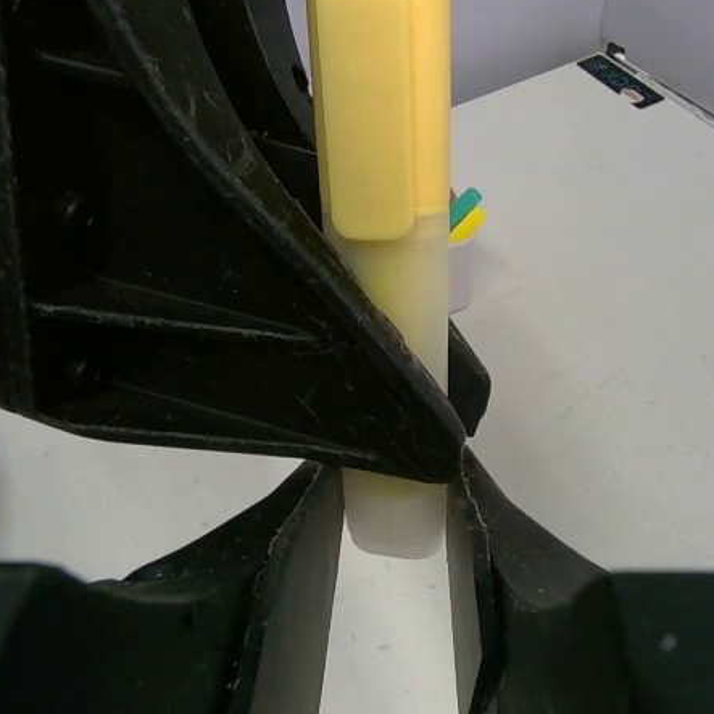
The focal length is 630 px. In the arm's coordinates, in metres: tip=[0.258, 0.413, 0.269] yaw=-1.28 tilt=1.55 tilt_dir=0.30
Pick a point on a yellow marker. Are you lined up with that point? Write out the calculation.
Yellow marker: pixel (381, 45)
Spot straight below the gripper: (396, 460)
Gap right in the image ≈ 0.006 m, after correcting for the viewing angle (in raw pixels, the point is left of the landing spot)
Gap up in the image ≈ 0.018 m
Image right, in the arm's axes = (cos(yaw), sin(yaw)) = (cos(-1.28), sin(-1.28)) = (0.287, -0.958)
Image up, in the arm's axes = (-sin(yaw), cos(yaw)) = (0.958, 0.287)
Move = gap right × image right + gap up × image up = 0.006 × (0.287, -0.958) + 0.018 × (0.958, 0.287) = (0.019, -0.001) m
New position = tip + move = (0.258, 0.413) + (0.019, -0.001) = (0.277, 0.412) m
Distance to move = √(0.019² + (-0.001)²) = 0.019 m
Lined up (within 0.02 m)? 0.019 < 0.02, so yes
